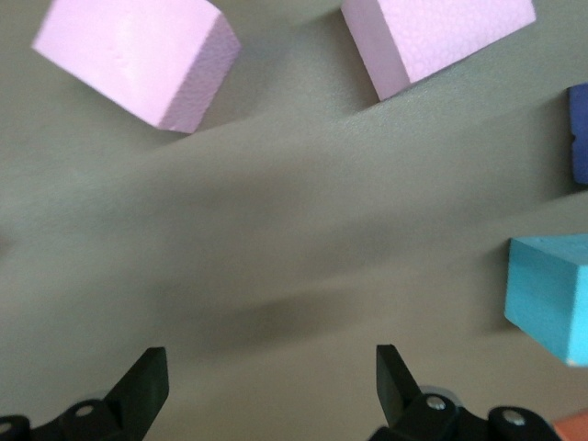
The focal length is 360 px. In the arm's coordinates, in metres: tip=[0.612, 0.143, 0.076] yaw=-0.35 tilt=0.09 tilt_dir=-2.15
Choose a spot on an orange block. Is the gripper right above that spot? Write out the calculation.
Orange block: pixel (566, 426)
Where the gripper would land: (281, 285)
Offset right in the picture ≈ 0.210 m
Offset up in the picture ≈ -0.115 m
Picture right, in the arm's axes = (cos(yaw), sin(yaw)) = (cos(-0.35), sin(-0.35)) = (0.939, -0.343)
Picture up, in the arm's axes = (-sin(yaw), cos(yaw)) = (0.343, 0.939)
Move = offset right × picture right + offset up × picture up = 0.210 × (0.939, -0.343) + (-0.115) × (0.343, 0.939) = (0.158, -0.180) m
Target = tip + move = (0.612, 0.143) + (0.158, -0.180) = (0.770, -0.037) m
Length of the move = √(0.158² + (-0.180)²) = 0.240 m
Lined up (within 0.02 m)? 0.240 ≥ 0.02, so no
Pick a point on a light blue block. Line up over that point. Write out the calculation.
Light blue block: pixel (548, 265)
Where the gripper would land: (281, 285)
Offset right in the picture ≈ 0.157 m
Offset up in the picture ≈ 0.023 m
Picture right, in the arm's axes = (cos(yaw), sin(yaw)) = (cos(-0.35), sin(-0.35)) = (0.939, -0.343)
Picture up, in the arm's axes = (-sin(yaw), cos(yaw)) = (0.343, 0.939)
Move = offset right × picture right + offset up × picture up = 0.157 × (0.939, -0.343) + 0.023 × (0.343, 0.939) = (0.155, -0.032) m
Target = tip + move = (0.612, 0.143) + (0.155, -0.032) = (0.767, 0.111) m
Length of the move = √(0.155² + (-0.032)²) = 0.158 m
Lined up to begin with (within 0.02 m)? 0.158 ≥ 0.02, so no
